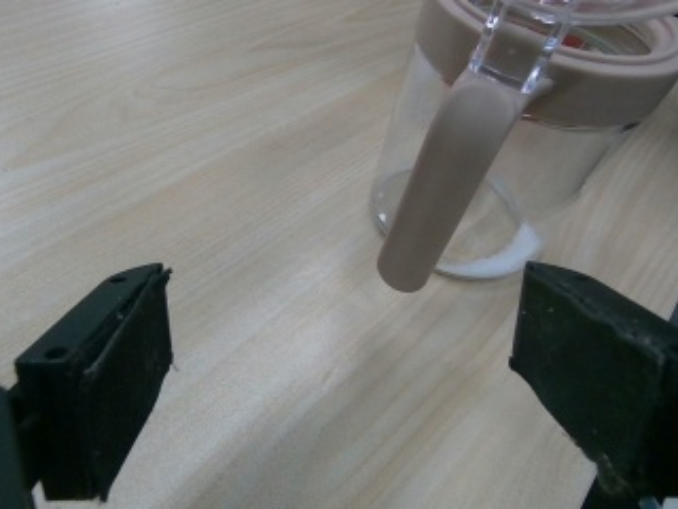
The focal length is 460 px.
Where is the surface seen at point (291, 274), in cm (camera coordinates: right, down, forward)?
(-1.9, 0.8, 17.9)

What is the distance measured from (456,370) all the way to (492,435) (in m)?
0.02

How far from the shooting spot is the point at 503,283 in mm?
196

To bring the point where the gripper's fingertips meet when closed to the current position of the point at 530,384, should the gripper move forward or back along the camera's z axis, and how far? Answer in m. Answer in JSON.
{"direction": "back", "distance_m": 0.020}

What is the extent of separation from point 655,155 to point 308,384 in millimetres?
257

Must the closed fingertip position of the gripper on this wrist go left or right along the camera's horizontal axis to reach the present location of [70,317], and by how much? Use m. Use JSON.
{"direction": "left", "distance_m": 0.045}

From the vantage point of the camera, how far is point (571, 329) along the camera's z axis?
0.08 m

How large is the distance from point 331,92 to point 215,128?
77 mm

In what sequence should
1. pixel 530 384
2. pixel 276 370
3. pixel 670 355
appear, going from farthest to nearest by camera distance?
pixel 276 370 → pixel 530 384 → pixel 670 355

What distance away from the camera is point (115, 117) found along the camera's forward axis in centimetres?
22.1

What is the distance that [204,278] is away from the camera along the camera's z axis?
0.561ft

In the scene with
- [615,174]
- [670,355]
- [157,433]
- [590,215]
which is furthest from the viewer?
[615,174]

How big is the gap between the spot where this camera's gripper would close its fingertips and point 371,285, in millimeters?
71

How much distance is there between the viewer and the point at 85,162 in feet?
0.65

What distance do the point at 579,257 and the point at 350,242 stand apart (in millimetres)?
105

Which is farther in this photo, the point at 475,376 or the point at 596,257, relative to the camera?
the point at 596,257

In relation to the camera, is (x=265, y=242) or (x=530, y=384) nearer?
(x=530, y=384)

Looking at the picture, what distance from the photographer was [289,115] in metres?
0.25

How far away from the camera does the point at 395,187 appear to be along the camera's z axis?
184 millimetres

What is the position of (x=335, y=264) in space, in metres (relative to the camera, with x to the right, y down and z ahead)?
(-0.002, 0.004, 0.187)

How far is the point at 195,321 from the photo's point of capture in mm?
159

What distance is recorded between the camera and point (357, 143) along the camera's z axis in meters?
0.24

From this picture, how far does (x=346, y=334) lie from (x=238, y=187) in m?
0.09

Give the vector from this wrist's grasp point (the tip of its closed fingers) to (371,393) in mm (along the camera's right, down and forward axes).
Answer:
(9, 39, 40)

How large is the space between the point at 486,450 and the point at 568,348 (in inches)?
3.20

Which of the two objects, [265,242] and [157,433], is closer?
[157,433]

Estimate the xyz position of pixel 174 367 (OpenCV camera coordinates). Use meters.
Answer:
(-0.054, 0.037, 0.147)
